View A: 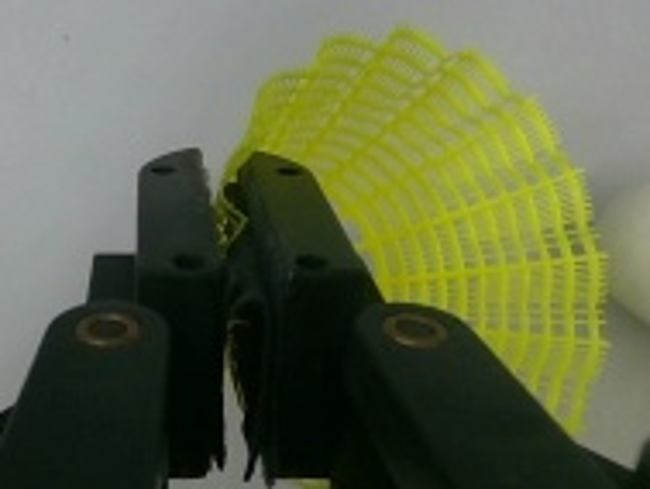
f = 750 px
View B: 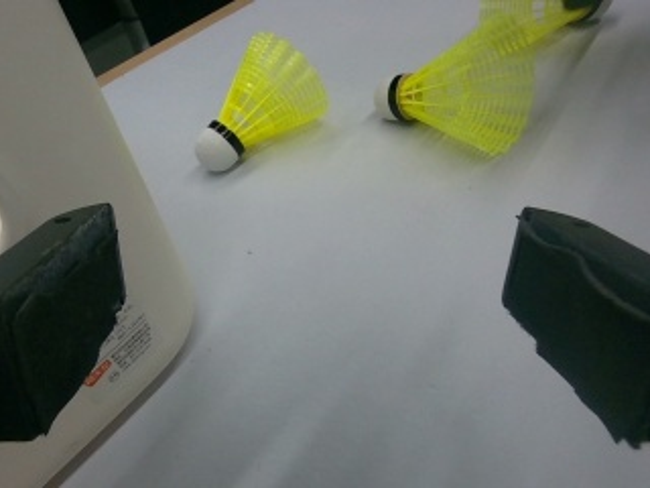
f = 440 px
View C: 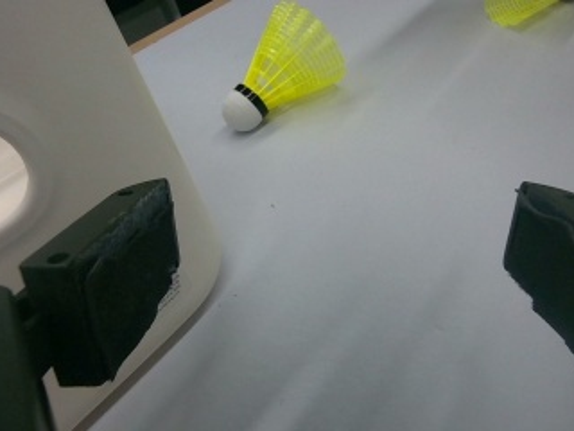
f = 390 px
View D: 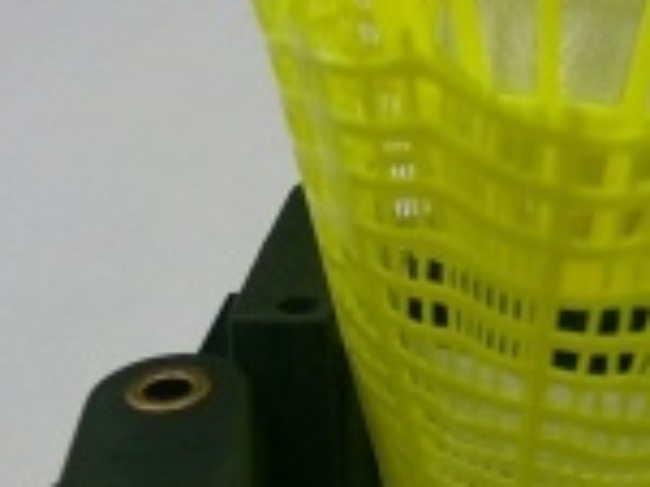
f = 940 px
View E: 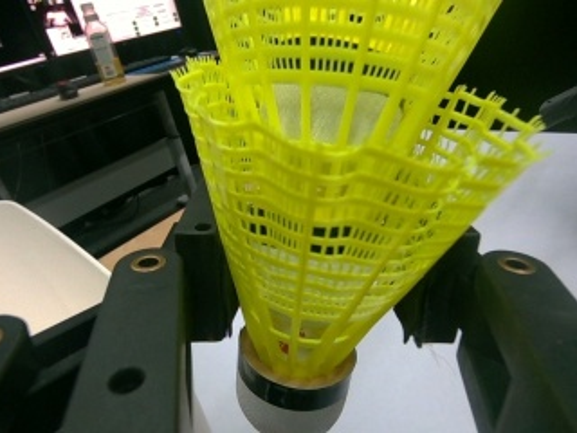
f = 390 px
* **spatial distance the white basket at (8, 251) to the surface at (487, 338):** 29.7 cm
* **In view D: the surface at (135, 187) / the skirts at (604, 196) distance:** 23.6 cm
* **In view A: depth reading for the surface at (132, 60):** 17.8 cm
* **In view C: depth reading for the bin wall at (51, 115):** 10.9 cm
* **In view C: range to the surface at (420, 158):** 20.6 cm
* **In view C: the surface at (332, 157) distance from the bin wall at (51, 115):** 14.7 cm
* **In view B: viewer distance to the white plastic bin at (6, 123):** 9.9 cm
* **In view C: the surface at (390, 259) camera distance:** 16.7 cm
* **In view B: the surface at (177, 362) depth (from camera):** 17.0 cm
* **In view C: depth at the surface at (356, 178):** 20.8 cm
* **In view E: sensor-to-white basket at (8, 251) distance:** 26.3 cm
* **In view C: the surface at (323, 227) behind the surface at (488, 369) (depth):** 6.2 cm
